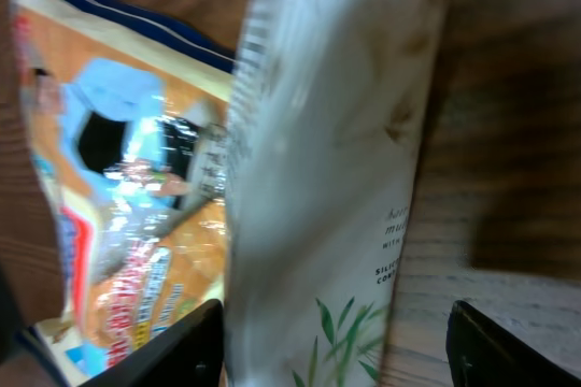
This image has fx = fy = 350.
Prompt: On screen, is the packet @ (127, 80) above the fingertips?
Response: yes

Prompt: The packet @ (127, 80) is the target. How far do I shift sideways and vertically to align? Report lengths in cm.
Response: left: 6.7, up: 5.8

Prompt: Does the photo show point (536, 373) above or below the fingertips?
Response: below

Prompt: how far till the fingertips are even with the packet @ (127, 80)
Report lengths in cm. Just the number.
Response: 4.5

